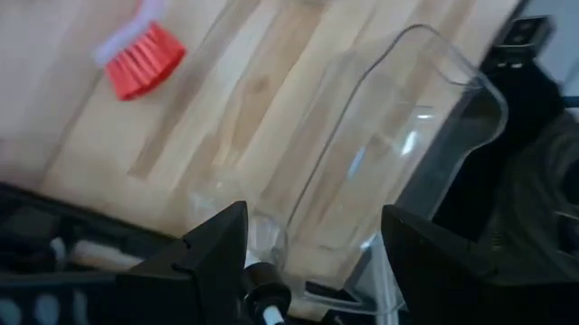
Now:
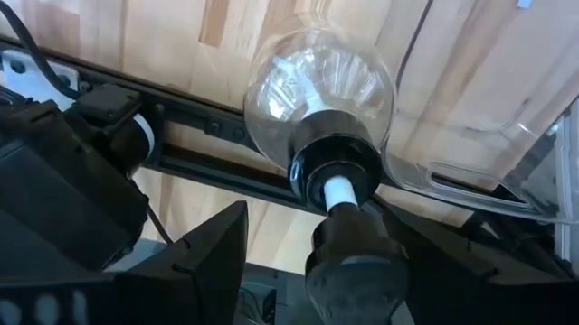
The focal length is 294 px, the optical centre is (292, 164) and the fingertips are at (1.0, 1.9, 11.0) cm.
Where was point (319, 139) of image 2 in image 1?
[259, 286]
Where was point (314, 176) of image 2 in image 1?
[258, 305]
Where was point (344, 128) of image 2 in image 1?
[271, 278]
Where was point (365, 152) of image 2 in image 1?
[284, 290]
